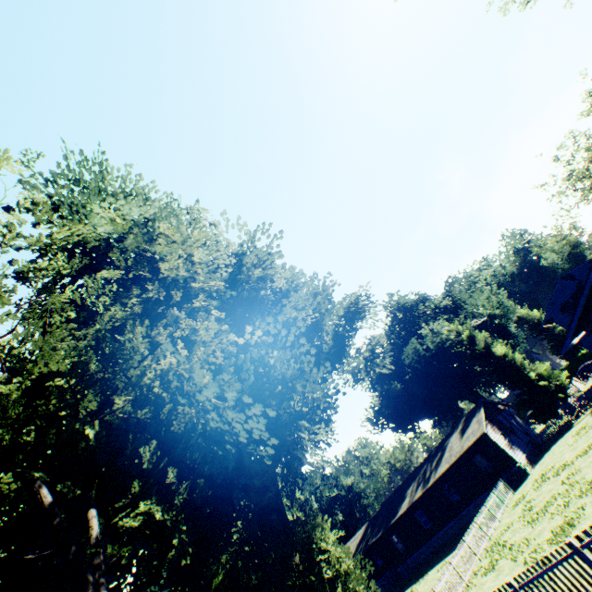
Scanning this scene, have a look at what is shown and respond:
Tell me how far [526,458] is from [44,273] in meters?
38.9

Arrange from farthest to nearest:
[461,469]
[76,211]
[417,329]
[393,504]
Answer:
[417,329] > [393,504] > [461,469] > [76,211]

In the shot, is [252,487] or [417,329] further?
[417,329]

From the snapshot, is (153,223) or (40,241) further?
(153,223)

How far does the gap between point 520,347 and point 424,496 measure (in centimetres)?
3149

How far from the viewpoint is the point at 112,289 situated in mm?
10375

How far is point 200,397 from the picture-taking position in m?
12.3

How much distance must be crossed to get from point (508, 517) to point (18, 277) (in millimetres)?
30990

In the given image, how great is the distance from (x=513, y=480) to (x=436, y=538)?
1129 centimetres

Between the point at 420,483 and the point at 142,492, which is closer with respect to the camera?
the point at 142,492

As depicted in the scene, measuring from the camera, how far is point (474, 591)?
50.8ft

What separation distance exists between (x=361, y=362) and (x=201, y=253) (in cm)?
2595

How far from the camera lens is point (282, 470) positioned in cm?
3556

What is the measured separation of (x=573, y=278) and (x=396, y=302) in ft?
82.6

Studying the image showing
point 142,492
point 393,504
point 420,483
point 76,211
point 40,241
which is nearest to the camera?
point 40,241

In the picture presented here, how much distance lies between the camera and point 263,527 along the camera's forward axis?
21172mm

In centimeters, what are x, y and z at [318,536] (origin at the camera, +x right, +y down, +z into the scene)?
(131, 1385, 1708)

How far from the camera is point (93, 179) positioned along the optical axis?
16328 mm

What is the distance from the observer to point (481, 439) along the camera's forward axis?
29000mm

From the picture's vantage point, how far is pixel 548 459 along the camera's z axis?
1004 inches

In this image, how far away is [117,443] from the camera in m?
11.8

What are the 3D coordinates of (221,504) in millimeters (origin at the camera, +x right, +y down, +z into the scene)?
(-4015, 11247, 15961)

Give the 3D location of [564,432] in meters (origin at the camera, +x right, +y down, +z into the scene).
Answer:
(26.10, 13.25, 28.75)
